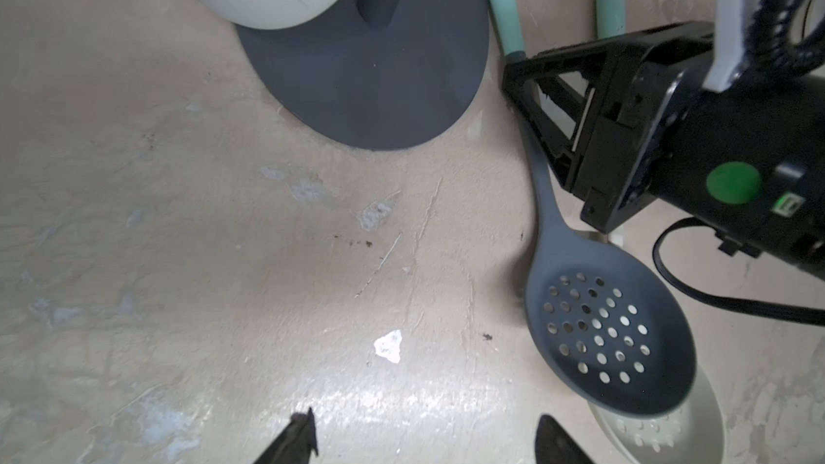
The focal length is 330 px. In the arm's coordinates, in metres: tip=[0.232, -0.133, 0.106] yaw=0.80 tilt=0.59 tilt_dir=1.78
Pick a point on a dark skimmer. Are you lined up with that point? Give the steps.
Dark skimmer: at (608, 329)
Where the gripper would land: (367, 344)
Error right in the picture ≈ 0.143 m
Error up in the picture ≈ 0.002 m
Picture right, in the arm's axes = (cos(yaw), sin(yaw)) = (cos(0.80), sin(0.80)) = (0.697, 0.717)
Picture up, in the arm's axes = (-sin(yaw), cos(yaw)) = (-0.717, 0.697)
Move = error right × picture right + error up × picture up = 0.143 × (0.697, 0.717) + 0.002 × (-0.717, 0.697) = (0.098, 0.104) m
Goal = tip + move = (0.232, -0.133) + (0.098, 0.104) = (0.330, -0.029) m
Distance to move = √(0.098² + 0.104²) = 0.143 m
Lined up (within 0.02 m)? 0.143 ≥ 0.02, so no
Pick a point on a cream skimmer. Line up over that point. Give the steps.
Cream skimmer: at (671, 446)
Where the gripper would land: (367, 344)
Error right in the picture ≈ 0.183 m
Error up in the picture ≈ -0.066 m
Picture right, in the arm's axes = (cos(yaw), sin(yaw)) = (cos(0.80), sin(0.80)) = (0.697, 0.717)
Picture up, in the arm's axes = (-sin(yaw), cos(yaw)) = (-0.717, 0.697)
Move = error right × picture right + error up × picture up = 0.183 × (0.697, 0.717) + (-0.066) × (-0.717, 0.697) = (0.175, 0.085) m
Goal = tip + move = (0.232, -0.133) + (0.175, 0.085) = (0.407, -0.048) m
Distance to move = √(0.175² + 0.085²) = 0.195 m
Lined up to begin with (within 0.02 m)? 0.195 ≥ 0.02, so no
